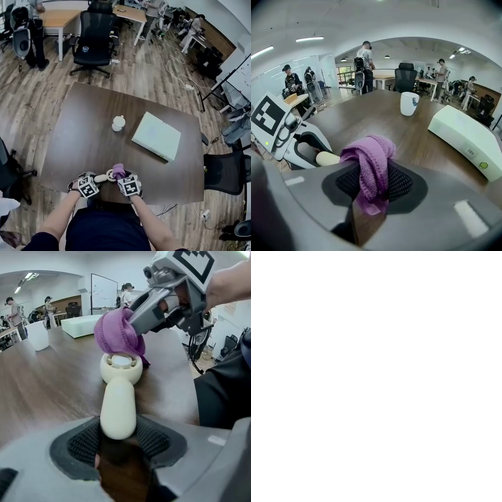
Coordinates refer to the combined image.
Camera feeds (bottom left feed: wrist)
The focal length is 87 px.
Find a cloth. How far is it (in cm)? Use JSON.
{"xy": [118, 334], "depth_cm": 11.5}
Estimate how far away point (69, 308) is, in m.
2.165
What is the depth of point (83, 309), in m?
3.007
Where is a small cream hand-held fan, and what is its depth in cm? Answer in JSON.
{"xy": [119, 383], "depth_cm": 10.7}
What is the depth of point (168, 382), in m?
0.163
